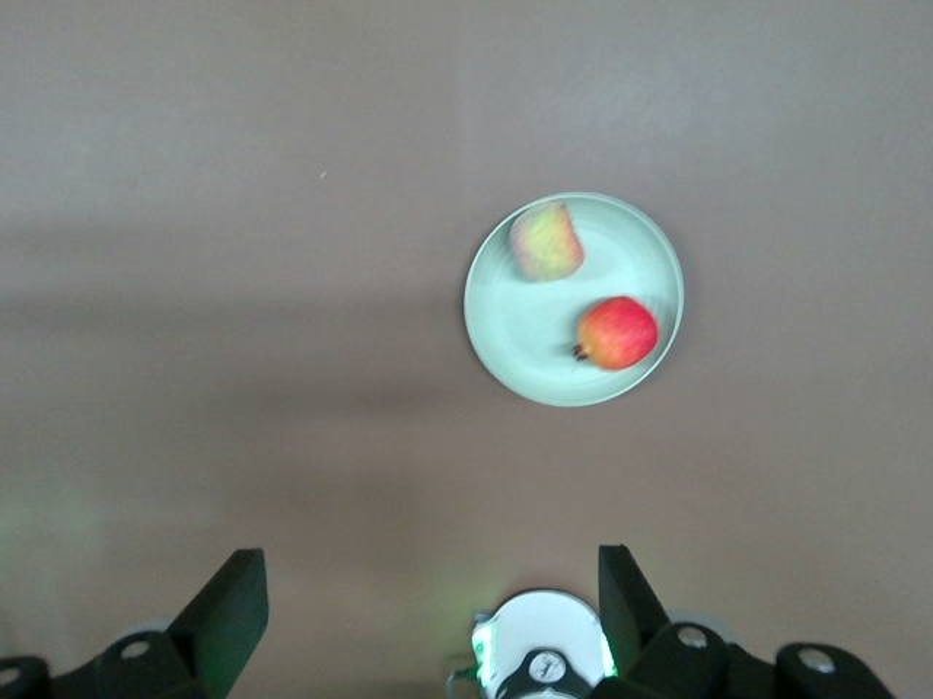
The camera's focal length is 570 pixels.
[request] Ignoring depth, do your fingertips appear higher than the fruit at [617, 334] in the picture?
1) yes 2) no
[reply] 2)
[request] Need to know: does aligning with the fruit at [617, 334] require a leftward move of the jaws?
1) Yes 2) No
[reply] 2)
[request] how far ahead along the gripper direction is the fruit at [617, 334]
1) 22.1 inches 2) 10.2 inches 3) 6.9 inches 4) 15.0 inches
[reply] 4)
